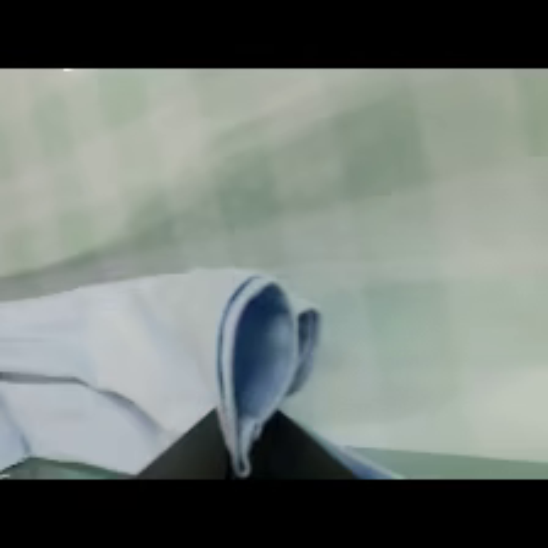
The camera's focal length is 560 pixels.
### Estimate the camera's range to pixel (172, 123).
31.7 centimeters

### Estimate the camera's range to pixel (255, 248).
30.0 centimeters

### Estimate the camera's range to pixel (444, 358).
24.8 centimeters

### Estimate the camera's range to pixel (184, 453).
14.5 centimeters

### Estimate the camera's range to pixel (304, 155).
26.8 centimeters

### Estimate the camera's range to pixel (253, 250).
30.1 centimeters

